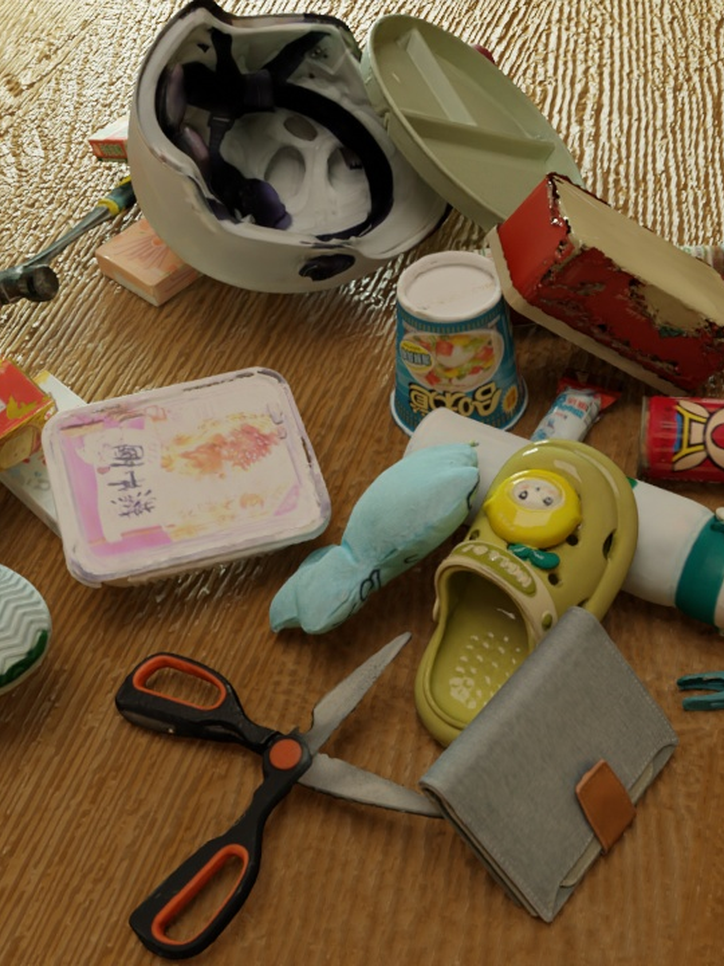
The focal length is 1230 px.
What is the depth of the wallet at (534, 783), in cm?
63.8
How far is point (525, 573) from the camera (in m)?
0.65
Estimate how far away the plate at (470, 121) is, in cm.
95.5
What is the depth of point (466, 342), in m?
0.80
